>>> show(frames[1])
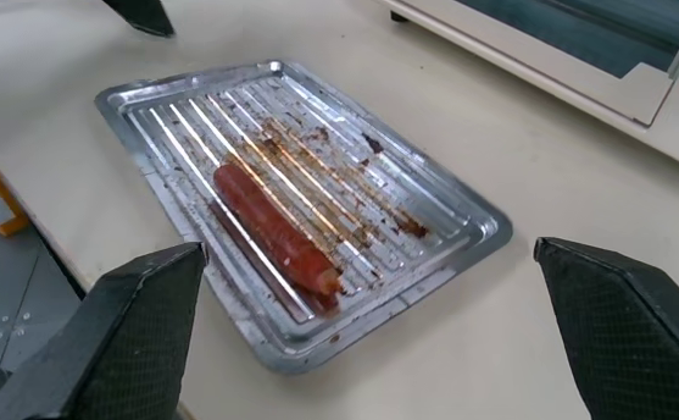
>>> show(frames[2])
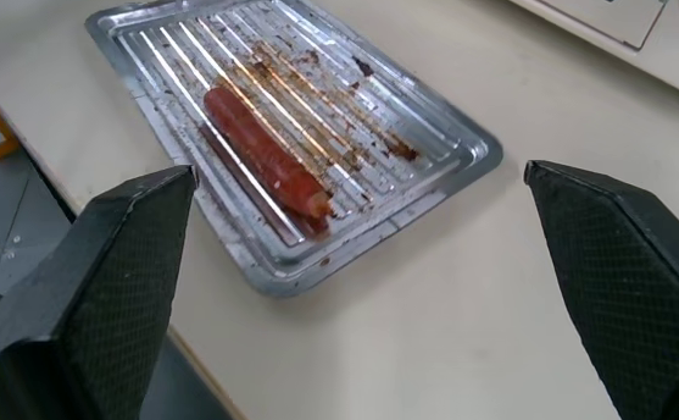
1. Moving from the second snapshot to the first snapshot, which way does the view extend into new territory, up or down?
Up
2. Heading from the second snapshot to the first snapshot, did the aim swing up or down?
Up
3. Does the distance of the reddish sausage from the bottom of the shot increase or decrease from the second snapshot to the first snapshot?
Decrease
